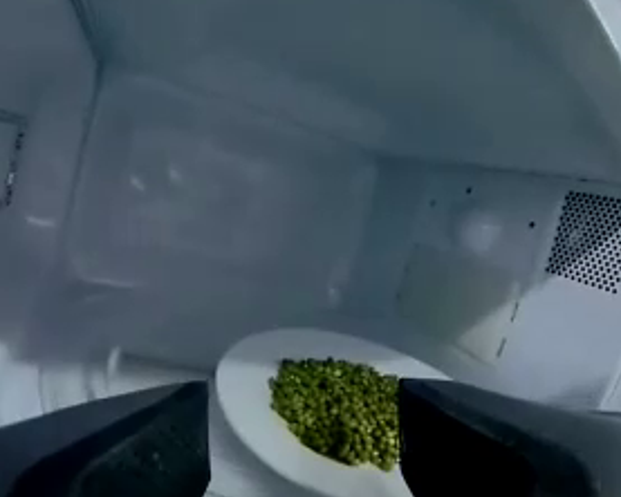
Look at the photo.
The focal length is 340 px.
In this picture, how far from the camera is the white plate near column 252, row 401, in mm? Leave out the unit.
151

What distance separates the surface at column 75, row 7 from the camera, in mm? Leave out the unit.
100

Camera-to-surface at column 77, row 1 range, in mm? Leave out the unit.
96

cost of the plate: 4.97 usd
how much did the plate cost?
4.97 usd

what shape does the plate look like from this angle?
oval

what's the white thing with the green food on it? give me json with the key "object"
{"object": "plate"}

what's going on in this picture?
a gripper is at a white plate of small green pieces that look like peas or chopped beans, inside what looks like a microwave.

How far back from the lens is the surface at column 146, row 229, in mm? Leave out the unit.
278

